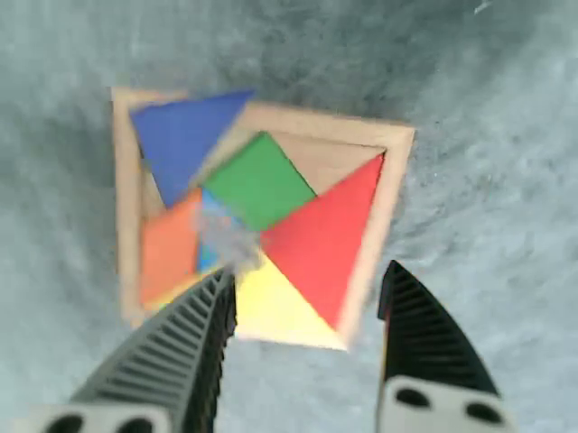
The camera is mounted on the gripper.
Relative to the camera, pixel (302, 391) sits at a depth of 8.8 inches.
In the real scene, pixel (523, 343) and pixel (107, 415) are separated by 9.0 inches, point to point.
Ranking pixel (439, 82) and pixel (343, 344) by depth, the farther comes out as pixel (343, 344).
Straight-line distance, pixel (302, 391) to pixel (439, 82): 6.6 inches.
The estimated depth of pixel (15, 25) from the camera is 5.9 inches.
